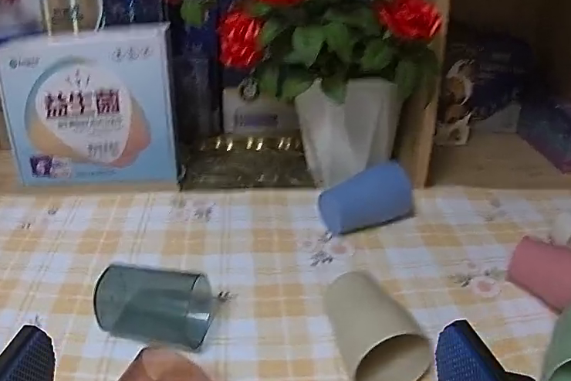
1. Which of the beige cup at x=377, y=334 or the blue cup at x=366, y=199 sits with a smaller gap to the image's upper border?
the blue cup
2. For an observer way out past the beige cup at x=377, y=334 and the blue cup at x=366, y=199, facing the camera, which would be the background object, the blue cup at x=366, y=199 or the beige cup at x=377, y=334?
the beige cup
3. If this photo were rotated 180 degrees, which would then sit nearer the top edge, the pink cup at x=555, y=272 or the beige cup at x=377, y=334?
the beige cup
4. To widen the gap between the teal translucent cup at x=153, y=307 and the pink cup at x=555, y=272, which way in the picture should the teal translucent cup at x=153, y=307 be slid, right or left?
left
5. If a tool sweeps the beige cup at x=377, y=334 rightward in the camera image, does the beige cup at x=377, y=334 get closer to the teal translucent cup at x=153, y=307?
no
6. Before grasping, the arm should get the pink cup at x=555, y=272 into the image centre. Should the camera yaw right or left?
right
